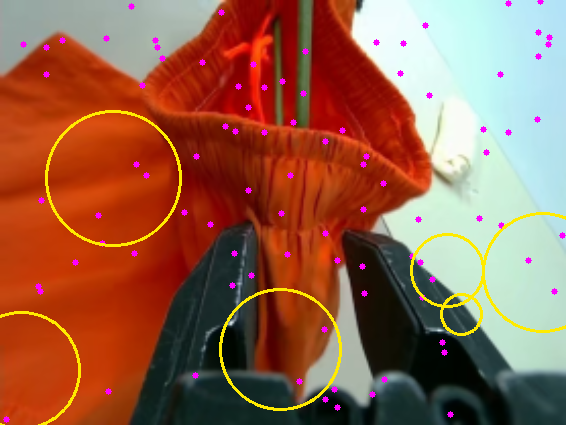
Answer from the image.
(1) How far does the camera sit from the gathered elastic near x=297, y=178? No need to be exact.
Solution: Roughly 95mm.
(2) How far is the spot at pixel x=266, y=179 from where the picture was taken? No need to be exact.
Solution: Roughly 95mm.
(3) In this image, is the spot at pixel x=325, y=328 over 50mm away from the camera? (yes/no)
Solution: Yes.
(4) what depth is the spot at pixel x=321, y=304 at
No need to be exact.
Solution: Roughly 101mm.
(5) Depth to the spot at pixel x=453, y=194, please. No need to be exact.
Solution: Roughly 441mm.
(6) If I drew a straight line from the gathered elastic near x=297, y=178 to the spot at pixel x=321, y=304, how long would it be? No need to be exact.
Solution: Roughly 37mm.
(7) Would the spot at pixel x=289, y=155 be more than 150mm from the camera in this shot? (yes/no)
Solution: No.
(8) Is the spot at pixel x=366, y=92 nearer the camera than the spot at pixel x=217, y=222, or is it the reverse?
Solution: The spot at pixel x=217, y=222.
